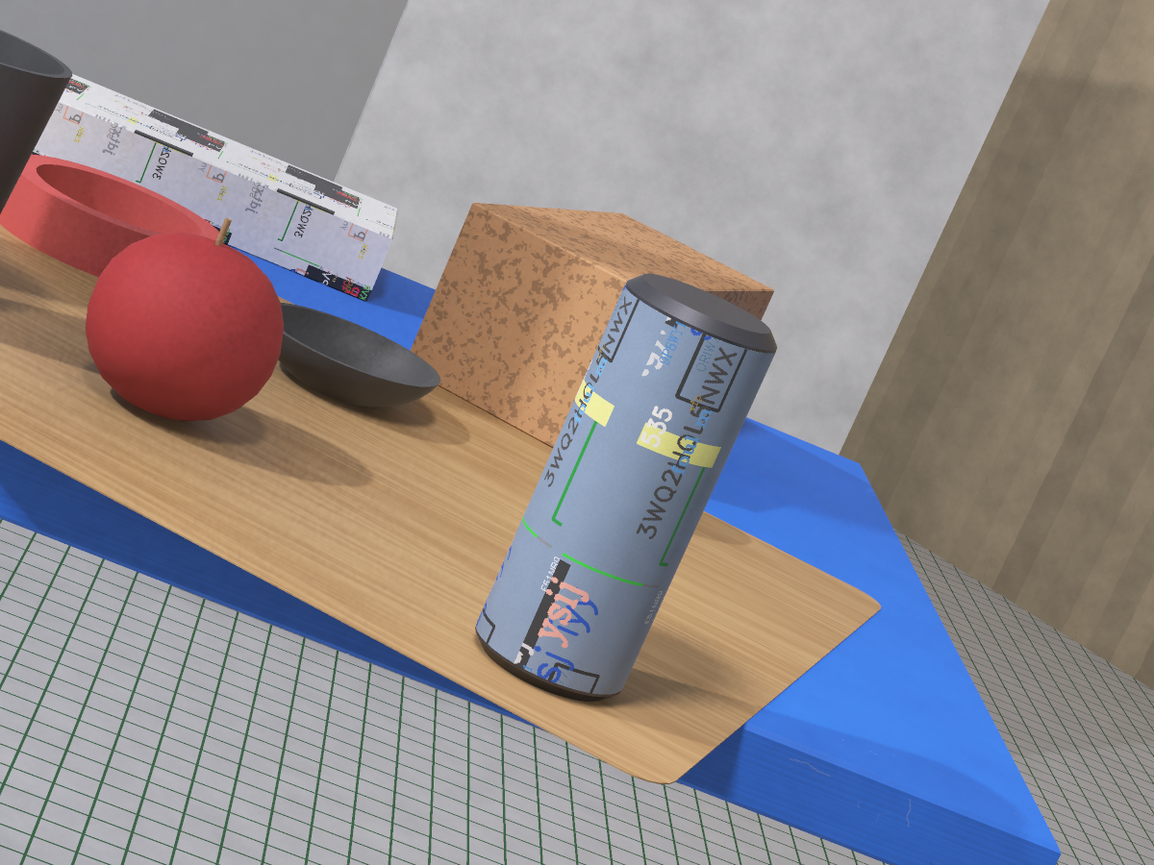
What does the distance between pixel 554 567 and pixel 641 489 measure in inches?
1.52

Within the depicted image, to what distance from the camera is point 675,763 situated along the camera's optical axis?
2.861ft

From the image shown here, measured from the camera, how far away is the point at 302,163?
4682 mm

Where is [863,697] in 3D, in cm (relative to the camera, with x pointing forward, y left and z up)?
(103.5, -10.8, -10.0)

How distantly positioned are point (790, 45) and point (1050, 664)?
1.805 meters

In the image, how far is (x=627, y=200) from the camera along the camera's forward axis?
300.4 centimetres

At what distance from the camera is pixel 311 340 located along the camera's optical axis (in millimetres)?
1164

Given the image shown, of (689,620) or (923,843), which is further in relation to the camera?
(689,620)

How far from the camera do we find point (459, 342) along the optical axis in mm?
1216

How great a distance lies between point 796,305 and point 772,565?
189.1 cm

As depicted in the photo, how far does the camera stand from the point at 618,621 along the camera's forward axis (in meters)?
0.880

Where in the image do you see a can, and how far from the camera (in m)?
(624,487), 0.866 m

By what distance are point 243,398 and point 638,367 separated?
18.9cm

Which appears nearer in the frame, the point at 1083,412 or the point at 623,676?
the point at 623,676

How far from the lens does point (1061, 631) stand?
186.75 inches

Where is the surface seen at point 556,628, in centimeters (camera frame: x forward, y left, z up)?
(87.7, 0.7, -6.3)

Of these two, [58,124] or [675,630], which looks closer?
[675,630]

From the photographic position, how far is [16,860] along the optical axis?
2307 mm
